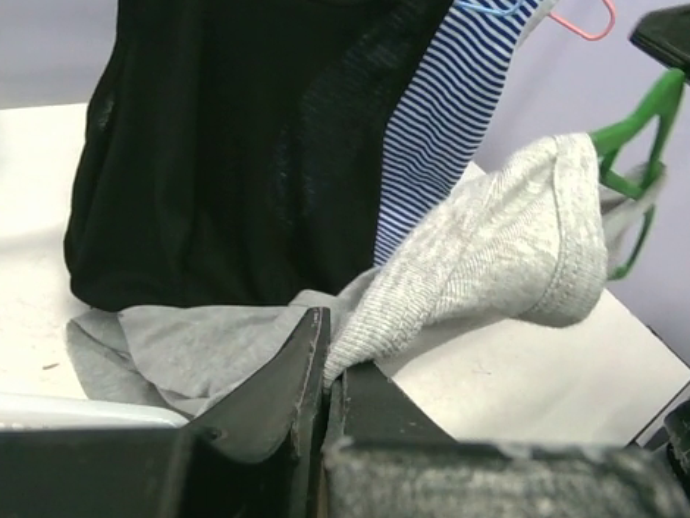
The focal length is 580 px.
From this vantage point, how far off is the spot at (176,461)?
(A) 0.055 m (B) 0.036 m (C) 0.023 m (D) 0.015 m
(B)
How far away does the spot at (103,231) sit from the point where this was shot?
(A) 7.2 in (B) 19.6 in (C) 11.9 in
(B)
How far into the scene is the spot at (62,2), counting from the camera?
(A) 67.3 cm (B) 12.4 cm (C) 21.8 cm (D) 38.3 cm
(A)
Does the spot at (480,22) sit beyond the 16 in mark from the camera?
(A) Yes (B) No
(A)
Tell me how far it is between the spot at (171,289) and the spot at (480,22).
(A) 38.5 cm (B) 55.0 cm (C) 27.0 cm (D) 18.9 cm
(A)
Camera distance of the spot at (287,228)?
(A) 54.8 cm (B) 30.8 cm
(A)
